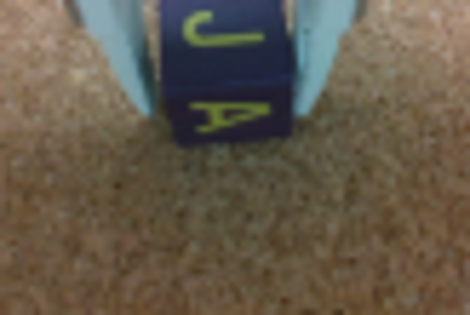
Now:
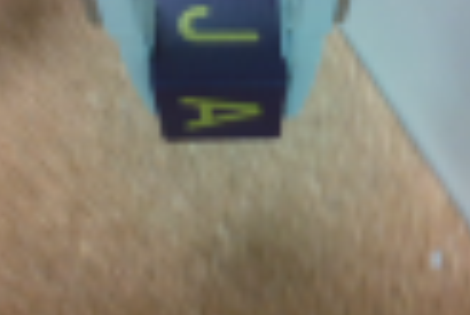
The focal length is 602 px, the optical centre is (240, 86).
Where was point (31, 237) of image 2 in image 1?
[13, 70]
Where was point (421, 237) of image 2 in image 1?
out of view
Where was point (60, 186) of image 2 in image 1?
[51, 12]
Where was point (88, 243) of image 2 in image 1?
[86, 77]
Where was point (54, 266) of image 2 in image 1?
[42, 103]
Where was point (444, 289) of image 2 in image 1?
out of view
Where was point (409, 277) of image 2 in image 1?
out of view
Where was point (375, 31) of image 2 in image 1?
out of view
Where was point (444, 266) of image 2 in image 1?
out of view
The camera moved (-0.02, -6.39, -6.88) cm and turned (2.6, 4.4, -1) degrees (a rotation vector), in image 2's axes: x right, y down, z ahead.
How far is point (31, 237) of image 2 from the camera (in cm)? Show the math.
Match in image 1: (13, 70)
Lens distortion: small
With the camera's turn undone = (13, 70) rotated by (-2.6, -4.4, 1) degrees = (-41, 93)
Parallax in y = 93 − 237 = -144 px
Pixels from centre = 93 − 86 = 7 px
Depth = (focal length × move down − pixels from centre × move ahead) ÷ parallax = (602 × (-6.39) − 7 × (-6.88)) ÷ (-144) = (-3846.78 − (-48.16)) ÷ (-144) = -3798.62 ÷ (-144) = 26.4 cm
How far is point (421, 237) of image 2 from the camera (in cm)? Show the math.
Match in image 1: out of view, so can't triangulate
Depth ≈ 27.1 cm
